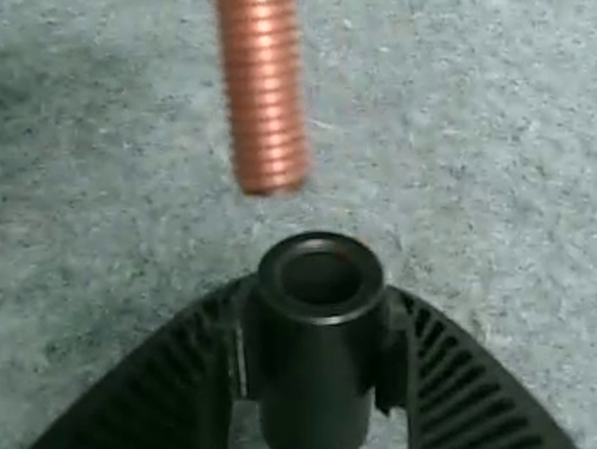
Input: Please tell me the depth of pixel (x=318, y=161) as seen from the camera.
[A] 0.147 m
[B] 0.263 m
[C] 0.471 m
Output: B
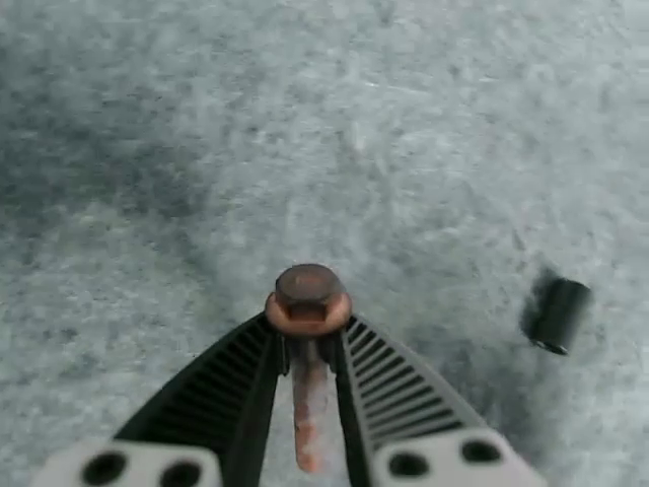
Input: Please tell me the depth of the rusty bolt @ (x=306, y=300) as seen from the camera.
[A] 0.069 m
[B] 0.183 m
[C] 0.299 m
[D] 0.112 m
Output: D
